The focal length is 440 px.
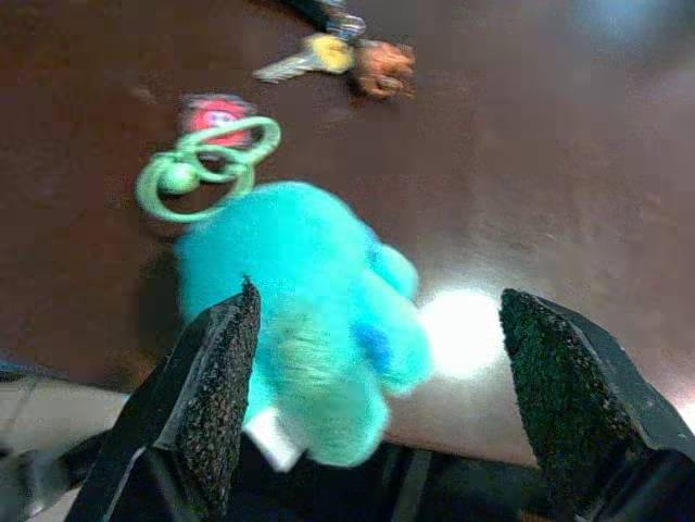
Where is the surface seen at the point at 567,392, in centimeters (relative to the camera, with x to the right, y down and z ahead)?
(4.0, 2.4, 8.1)

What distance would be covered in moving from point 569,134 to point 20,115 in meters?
0.277

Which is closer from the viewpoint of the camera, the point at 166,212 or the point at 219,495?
the point at 219,495

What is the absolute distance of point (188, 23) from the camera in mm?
223

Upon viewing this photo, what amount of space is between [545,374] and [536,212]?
160 mm

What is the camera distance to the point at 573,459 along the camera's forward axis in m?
0.079

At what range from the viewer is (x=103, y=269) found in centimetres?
16.6

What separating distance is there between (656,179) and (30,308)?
12.67 inches

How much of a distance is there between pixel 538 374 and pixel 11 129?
0.694 ft

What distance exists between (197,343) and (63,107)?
0.535 ft

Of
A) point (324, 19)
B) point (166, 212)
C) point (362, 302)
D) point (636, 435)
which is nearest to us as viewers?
point (636, 435)

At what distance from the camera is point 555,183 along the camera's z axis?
0.792ft

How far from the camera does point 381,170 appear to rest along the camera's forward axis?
0.216 metres

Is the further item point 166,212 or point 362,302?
point 166,212

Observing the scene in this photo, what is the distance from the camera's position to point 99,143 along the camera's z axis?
0.610 ft

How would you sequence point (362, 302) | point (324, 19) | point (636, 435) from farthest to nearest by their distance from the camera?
point (324, 19)
point (362, 302)
point (636, 435)

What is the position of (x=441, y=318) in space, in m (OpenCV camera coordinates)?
(0.041, 0.025, 0.193)

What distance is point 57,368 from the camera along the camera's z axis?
0.149 m

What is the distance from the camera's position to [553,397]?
0.283 feet

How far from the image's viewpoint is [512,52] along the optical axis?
10.74 inches

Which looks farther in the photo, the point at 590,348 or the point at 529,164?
the point at 529,164

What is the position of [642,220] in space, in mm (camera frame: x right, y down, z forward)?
(166, -23, 248)

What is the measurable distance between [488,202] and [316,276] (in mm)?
125
